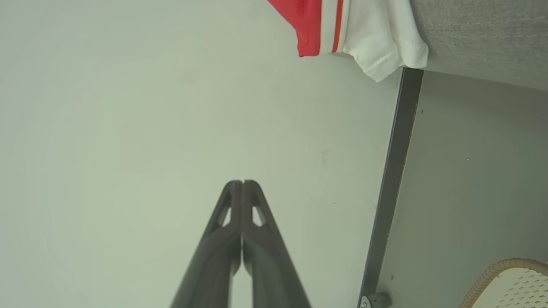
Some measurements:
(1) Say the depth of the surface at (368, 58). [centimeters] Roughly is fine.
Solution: 23
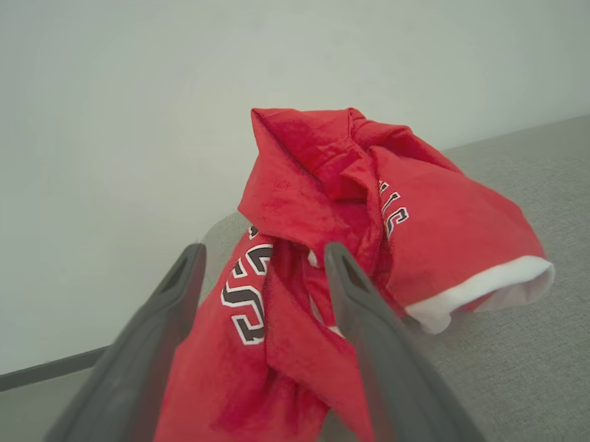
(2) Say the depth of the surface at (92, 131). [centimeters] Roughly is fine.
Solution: 40
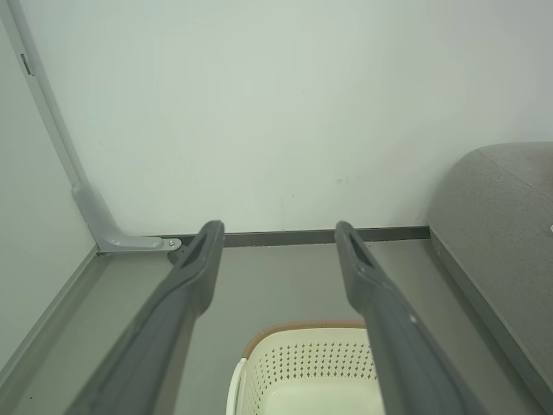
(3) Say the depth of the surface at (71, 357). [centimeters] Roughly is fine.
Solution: 55
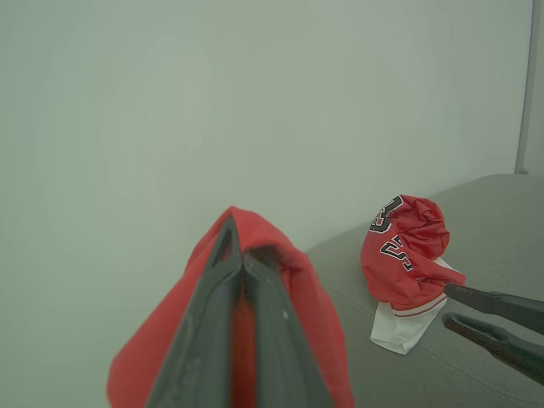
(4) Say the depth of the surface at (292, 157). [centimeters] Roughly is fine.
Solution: 73
